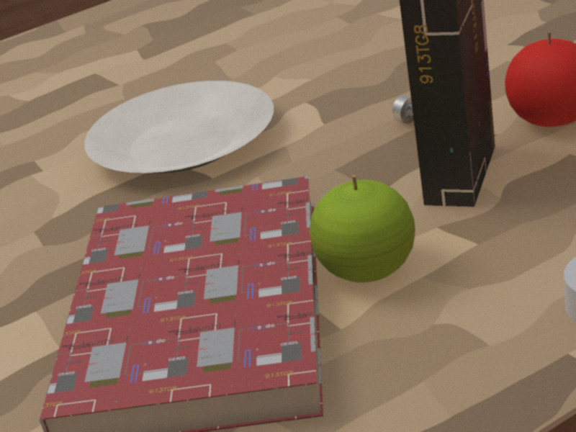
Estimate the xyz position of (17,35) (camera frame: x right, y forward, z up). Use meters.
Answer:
(-0.312, 1.277, 0.208)

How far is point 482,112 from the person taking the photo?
81.7 centimetres

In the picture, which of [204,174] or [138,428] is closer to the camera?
[138,428]

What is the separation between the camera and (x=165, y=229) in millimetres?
800

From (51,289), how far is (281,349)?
225 millimetres

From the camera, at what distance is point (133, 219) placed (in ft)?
2.69

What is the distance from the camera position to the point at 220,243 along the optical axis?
77.1cm

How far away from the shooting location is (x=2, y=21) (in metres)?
3.47

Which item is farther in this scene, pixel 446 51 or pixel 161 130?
pixel 161 130

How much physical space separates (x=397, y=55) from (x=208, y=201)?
315 mm

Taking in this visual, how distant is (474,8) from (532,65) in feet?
0.32

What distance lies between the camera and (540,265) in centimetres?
73.1

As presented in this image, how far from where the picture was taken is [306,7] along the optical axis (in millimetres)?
1199

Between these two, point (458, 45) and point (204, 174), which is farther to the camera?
point (204, 174)

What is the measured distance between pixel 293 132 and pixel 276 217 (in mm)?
182

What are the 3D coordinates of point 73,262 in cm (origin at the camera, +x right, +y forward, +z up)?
(-16.1, 83.2, -3.5)

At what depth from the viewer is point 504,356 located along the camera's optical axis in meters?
0.66
